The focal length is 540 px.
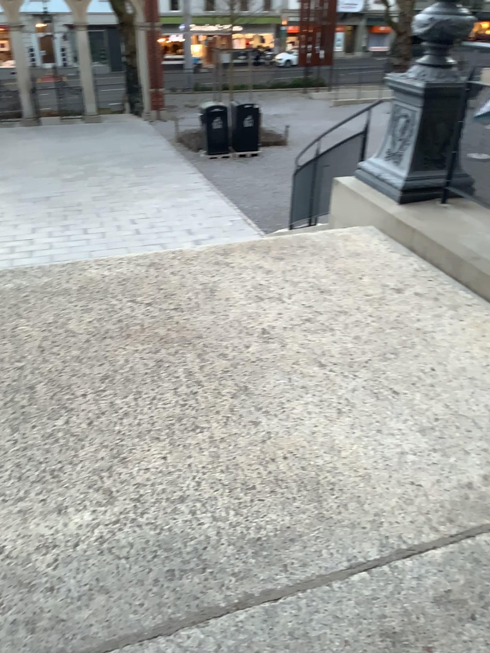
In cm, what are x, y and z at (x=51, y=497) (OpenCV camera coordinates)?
(-62, 58, 174)

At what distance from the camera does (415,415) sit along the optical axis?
210 cm

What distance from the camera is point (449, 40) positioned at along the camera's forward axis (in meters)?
3.53

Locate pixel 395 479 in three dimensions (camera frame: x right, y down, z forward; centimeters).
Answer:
(51, 54, 182)

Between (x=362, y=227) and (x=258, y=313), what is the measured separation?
1.54m

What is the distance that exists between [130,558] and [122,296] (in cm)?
166

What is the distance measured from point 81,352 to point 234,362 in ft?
2.32

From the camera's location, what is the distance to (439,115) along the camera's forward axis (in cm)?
359

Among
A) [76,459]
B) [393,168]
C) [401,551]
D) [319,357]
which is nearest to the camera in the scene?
[401,551]

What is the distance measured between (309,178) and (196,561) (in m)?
3.48

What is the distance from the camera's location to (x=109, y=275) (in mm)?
3184

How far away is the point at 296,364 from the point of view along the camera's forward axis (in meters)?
2.39

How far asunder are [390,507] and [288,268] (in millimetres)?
1821

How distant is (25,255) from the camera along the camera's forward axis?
346 centimetres

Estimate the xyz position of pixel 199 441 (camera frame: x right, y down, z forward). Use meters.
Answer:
(-0.16, 0.45, 1.97)

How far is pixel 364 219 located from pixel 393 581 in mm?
2880

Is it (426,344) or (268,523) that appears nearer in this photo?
(268,523)

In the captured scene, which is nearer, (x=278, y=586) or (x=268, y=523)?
(x=278, y=586)

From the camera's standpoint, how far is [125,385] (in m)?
2.25

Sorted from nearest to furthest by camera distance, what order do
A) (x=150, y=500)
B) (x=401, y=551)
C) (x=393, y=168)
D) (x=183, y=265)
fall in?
(x=401, y=551) → (x=150, y=500) → (x=183, y=265) → (x=393, y=168)

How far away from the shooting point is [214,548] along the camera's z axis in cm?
158

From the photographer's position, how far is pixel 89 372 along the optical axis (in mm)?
2326

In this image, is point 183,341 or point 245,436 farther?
point 183,341
